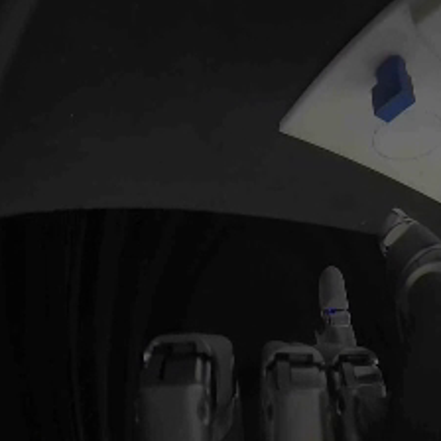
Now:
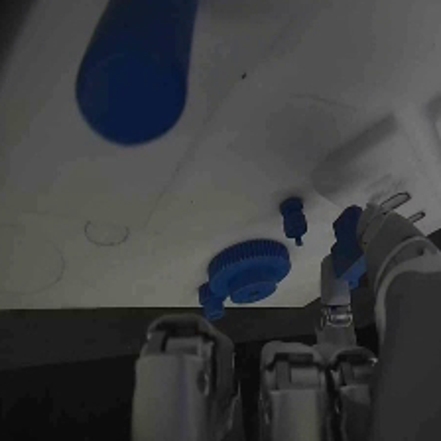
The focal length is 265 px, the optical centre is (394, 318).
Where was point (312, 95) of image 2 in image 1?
out of view
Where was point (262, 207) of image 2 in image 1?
out of view
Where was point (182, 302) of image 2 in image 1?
[440, 196]
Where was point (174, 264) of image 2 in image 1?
out of view
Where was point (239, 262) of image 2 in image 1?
out of view
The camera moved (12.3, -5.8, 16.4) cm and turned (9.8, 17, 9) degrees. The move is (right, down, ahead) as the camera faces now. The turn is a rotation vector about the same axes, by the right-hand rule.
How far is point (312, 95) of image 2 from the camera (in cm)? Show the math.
Match in image 1: out of view, so can't triangulate
Depth by eye ~ 8.6 cm
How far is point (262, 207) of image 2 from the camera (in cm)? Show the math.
Match in image 1: out of view, so can't triangulate
Depth by eye ~ 13.4 cm
